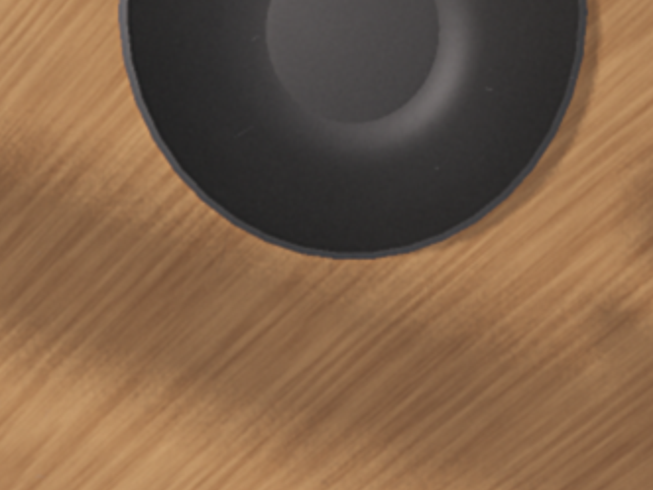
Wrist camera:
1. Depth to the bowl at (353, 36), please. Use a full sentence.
The camera depth at the bowl at (353, 36) is 12.5 inches.
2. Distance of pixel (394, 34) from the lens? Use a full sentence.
The range from the camera to pixel (394, 34) is 12.5 inches.
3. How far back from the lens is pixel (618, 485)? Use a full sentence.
Measured from the camera, pixel (618, 485) is 14.9 inches away.
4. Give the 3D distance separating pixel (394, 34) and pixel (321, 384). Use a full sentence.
The vector from pixel (394, 34) to pixel (321, 384) has a length of 6.5 inches.
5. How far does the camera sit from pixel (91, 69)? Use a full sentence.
The camera's distance to pixel (91, 69) comes out to 12.9 inches.
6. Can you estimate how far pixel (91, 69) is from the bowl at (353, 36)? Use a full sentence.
Measured point to point, the bowl at (353, 36) and pixel (91, 69) are 4.4 inches apart.
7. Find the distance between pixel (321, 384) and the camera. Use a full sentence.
Along the camera's viewing axis, pixel (321, 384) is 14.4 inches out.
